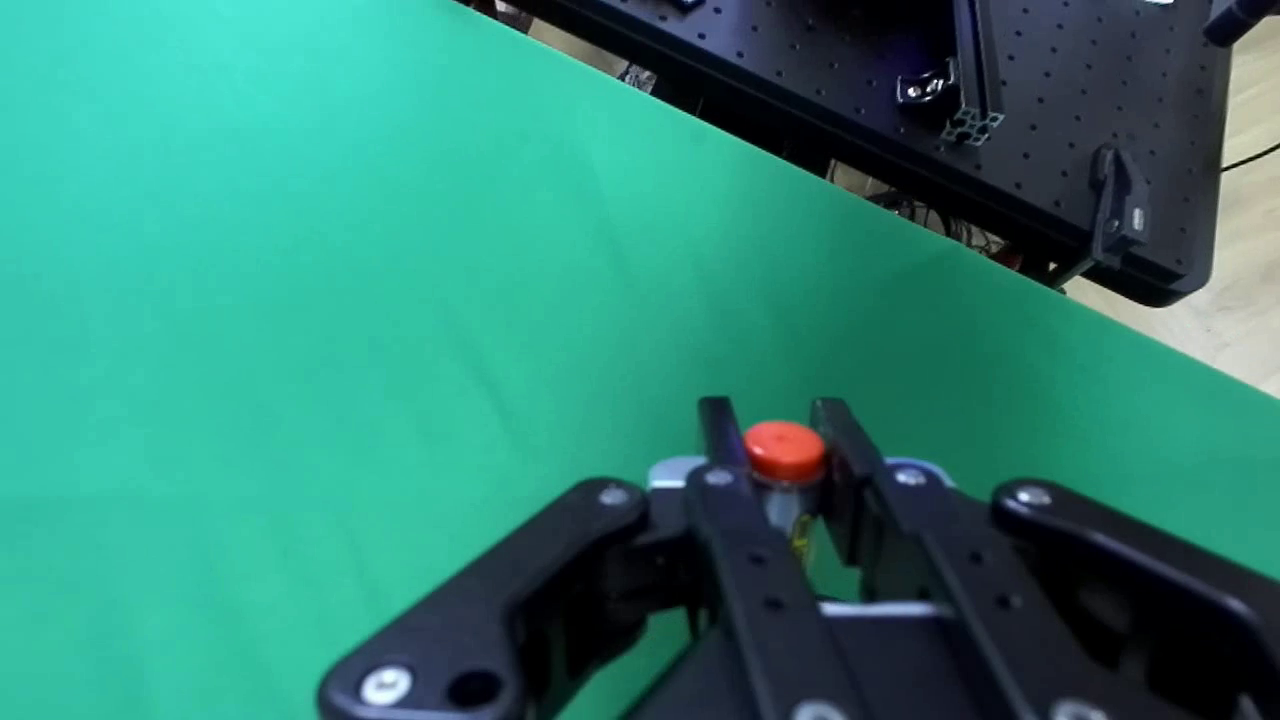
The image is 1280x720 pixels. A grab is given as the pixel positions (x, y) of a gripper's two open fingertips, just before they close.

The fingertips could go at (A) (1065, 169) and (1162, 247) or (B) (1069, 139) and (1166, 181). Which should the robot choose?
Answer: A

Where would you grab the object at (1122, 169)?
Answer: [[1067, 190], [1164, 237]]

